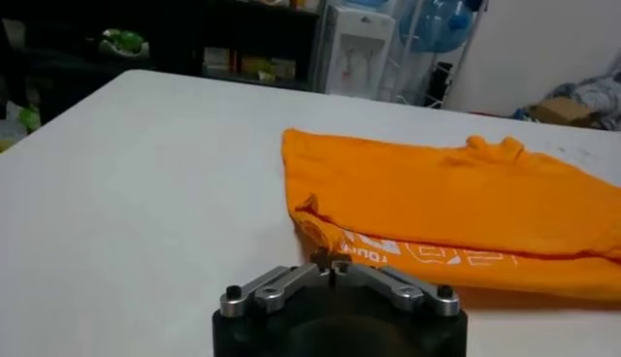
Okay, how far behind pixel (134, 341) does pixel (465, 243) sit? 0.113 metres
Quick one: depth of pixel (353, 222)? 0.325 metres
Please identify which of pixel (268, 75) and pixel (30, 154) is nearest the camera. pixel (30, 154)
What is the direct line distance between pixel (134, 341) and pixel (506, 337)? 0.273 metres
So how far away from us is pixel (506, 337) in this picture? 0.249 metres
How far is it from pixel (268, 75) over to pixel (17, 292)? 1.668 metres
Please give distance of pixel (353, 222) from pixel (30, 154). 0.360 metres
